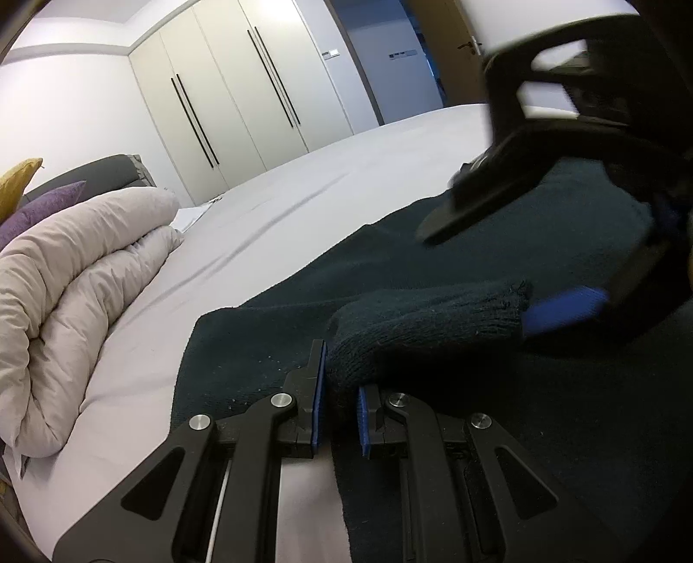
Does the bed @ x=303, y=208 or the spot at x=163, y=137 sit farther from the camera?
The spot at x=163, y=137

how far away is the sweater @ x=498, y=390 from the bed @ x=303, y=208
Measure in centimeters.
51.5 centimeters

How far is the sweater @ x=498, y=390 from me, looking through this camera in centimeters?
11.8 centimeters

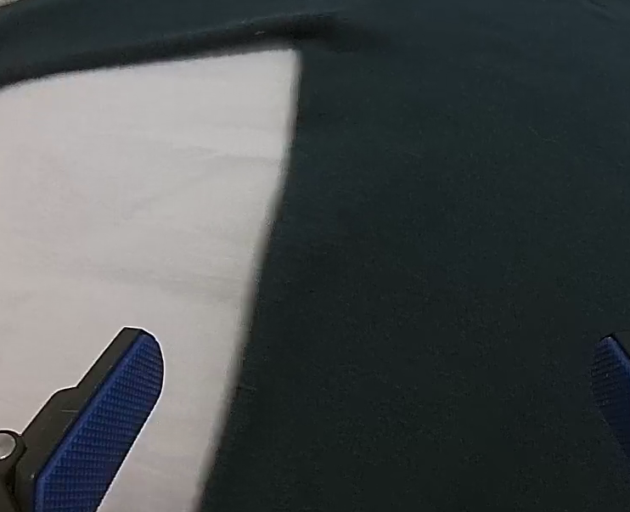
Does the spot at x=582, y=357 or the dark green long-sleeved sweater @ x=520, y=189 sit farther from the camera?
The dark green long-sleeved sweater @ x=520, y=189

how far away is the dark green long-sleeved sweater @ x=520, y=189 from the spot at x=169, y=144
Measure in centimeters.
20.5 centimeters

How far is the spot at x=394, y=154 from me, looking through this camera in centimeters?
29.0 centimeters

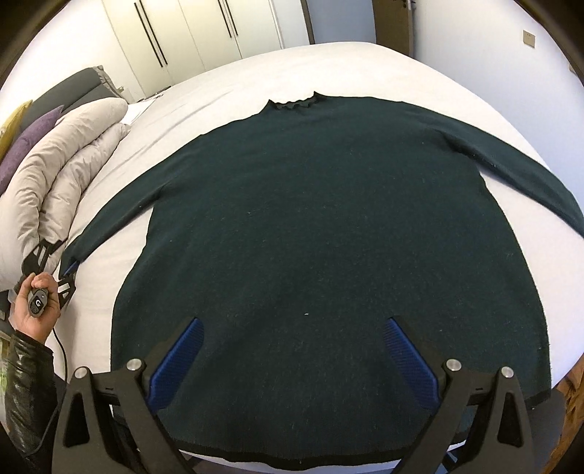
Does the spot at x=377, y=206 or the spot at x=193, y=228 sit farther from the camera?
The spot at x=193, y=228

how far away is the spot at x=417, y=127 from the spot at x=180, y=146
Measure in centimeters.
52.5 centimeters

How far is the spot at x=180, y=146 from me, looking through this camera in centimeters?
47.7 centimeters

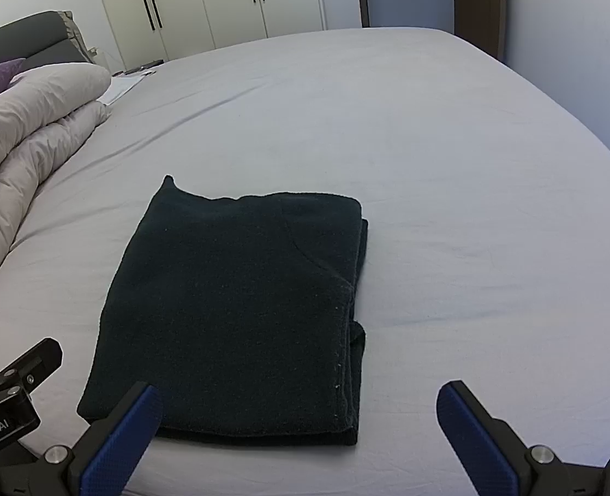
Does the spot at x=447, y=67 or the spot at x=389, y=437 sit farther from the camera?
The spot at x=447, y=67

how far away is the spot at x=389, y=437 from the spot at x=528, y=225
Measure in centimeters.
33.4 centimeters

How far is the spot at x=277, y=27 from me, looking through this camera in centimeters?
223.0 centimeters

